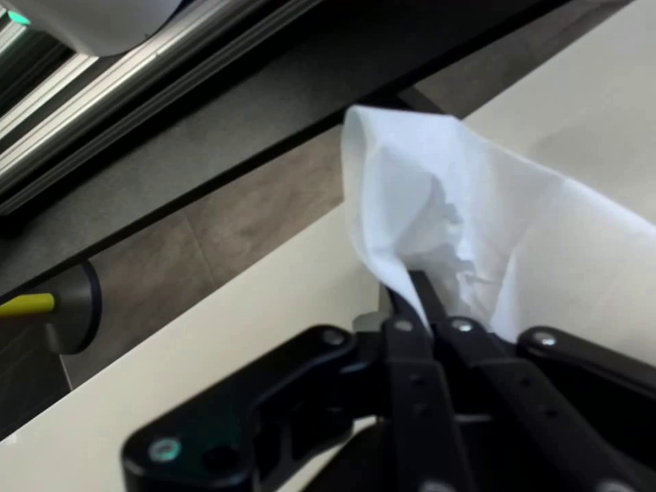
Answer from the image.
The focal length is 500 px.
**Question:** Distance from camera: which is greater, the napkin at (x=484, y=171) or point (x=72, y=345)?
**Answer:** point (x=72, y=345)

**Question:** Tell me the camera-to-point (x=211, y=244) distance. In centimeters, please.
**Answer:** 142.9

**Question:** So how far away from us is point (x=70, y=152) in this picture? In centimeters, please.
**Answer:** 31.8

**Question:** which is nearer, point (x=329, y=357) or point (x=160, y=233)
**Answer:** point (x=329, y=357)

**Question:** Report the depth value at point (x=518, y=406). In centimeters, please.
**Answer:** 9.1

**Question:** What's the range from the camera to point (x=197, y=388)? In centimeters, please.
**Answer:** 23.4

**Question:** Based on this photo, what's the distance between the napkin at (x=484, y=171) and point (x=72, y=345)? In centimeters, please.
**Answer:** 186.4

